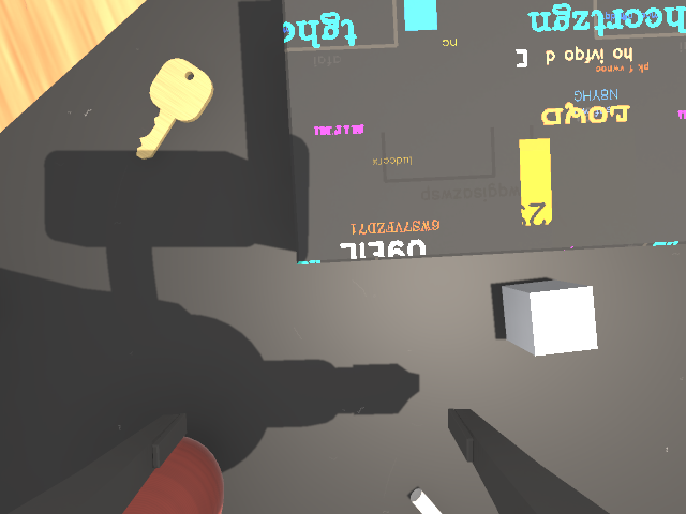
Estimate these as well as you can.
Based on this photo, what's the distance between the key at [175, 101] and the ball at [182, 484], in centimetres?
Approx. 15.9 centimetres.
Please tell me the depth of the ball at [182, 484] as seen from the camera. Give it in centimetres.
Approx. 14.3 centimetres.
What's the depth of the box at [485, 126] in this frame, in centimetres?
Approx. 10.1 centimetres.
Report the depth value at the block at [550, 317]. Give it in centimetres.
Approx. 15.6 centimetres.
